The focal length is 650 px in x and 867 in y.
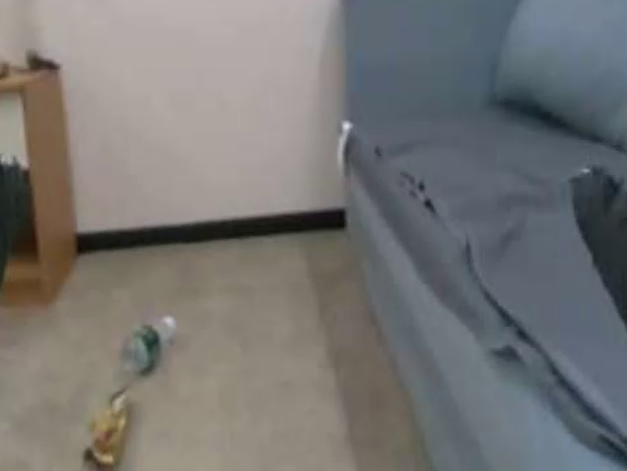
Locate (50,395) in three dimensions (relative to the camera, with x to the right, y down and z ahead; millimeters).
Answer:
(-528, 241, 1258)

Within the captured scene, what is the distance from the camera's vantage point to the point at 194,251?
1.901 metres

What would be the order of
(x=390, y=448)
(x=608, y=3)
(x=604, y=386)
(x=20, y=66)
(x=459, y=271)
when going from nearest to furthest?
(x=604, y=386)
(x=459, y=271)
(x=390, y=448)
(x=608, y=3)
(x=20, y=66)

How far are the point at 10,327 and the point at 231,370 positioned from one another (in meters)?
0.602

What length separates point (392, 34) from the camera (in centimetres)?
176.2

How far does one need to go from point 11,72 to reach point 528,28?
4.310 feet

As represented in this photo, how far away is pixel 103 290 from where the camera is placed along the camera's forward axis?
168.5 centimetres

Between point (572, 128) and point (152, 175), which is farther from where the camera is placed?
point (152, 175)

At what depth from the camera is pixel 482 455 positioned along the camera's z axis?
0.704 meters

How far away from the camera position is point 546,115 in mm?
1487

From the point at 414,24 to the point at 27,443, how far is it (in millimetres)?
1225

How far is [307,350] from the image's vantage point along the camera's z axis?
4.597 feet

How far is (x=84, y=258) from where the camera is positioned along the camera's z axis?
1.892m

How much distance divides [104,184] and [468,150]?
1123 millimetres

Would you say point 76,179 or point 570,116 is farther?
point 76,179

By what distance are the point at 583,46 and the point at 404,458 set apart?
712 millimetres

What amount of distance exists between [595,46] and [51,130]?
4.363 ft

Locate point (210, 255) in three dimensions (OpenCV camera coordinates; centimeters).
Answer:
(-30.5, 4.2, 187.7)

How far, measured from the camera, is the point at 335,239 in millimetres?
1937

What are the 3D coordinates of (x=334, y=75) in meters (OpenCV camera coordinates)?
(0.056, -0.357, 1.919)

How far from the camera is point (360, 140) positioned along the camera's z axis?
4.671ft

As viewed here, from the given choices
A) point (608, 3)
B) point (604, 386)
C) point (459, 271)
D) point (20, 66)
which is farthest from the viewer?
point (20, 66)

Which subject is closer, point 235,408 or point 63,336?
point 235,408
